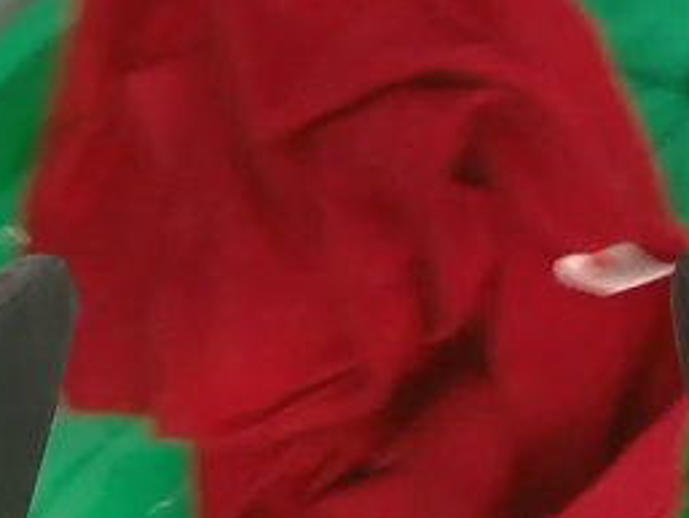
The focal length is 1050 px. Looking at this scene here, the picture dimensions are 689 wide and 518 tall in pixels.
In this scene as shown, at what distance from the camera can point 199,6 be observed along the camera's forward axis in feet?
1.002

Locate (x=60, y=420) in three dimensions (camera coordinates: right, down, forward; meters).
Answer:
(-0.088, 0.049, 0.334)

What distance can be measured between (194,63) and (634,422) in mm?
161

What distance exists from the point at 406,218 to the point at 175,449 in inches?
4.52

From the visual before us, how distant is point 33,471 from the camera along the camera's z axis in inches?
5.50

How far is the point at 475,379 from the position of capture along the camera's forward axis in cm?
28.9

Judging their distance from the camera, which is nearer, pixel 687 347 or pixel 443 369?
pixel 687 347

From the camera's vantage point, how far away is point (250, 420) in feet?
0.965

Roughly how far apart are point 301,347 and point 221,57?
3.27 inches

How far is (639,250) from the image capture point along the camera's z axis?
28.5 cm

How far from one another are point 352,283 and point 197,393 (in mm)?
56

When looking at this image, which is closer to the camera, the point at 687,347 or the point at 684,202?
the point at 687,347

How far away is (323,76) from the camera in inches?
10.62

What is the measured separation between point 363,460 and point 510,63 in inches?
4.73

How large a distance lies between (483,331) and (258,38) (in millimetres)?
100

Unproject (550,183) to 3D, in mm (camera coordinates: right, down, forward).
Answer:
(55, -20, 276)

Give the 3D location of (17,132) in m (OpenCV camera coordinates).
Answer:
(-0.100, -0.039, 0.322)

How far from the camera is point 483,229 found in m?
0.279

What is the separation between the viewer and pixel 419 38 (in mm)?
275

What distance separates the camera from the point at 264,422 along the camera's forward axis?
0.965 feet
